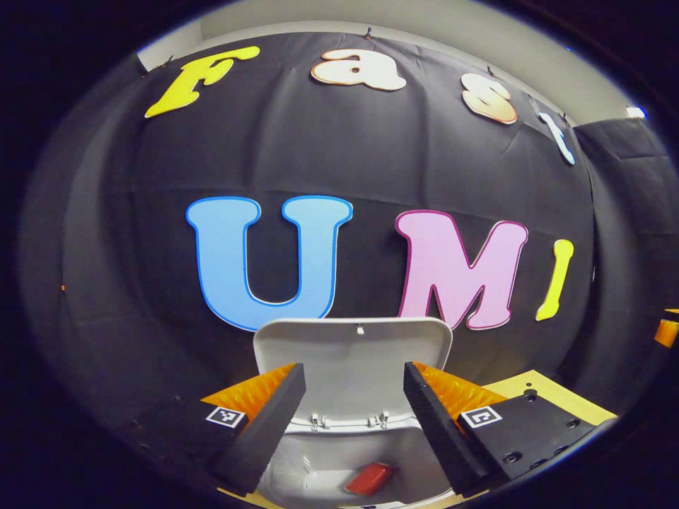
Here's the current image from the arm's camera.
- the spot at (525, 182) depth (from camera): 421 mm
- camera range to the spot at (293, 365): 134 mm
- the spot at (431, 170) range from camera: 416 mm
